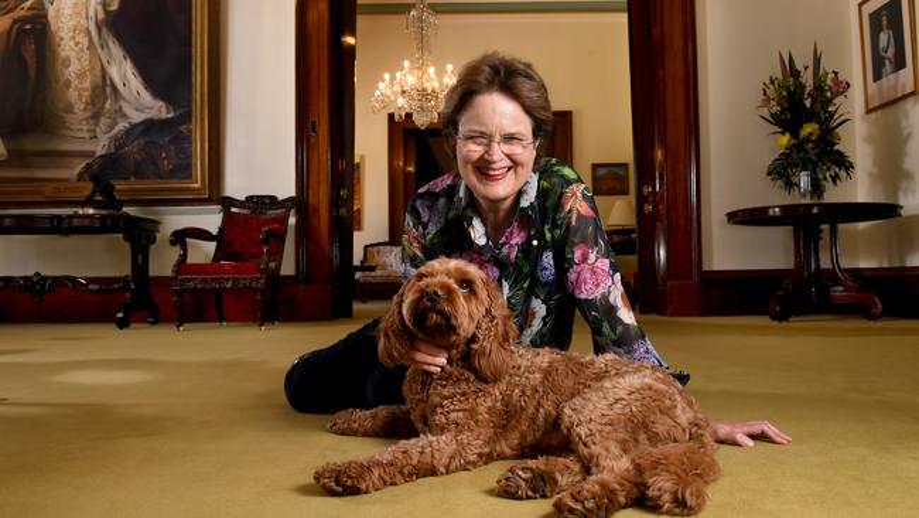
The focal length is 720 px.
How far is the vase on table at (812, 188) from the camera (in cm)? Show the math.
Edges: (810, 170), (810, 201)
Physical size ≈ 24.3 cm
Apparent size = 201 - 170 = 31 px
Distance from the camera = focal length × physical size / apparent size = 720 × 24.3 / 31 = 564.4 cm
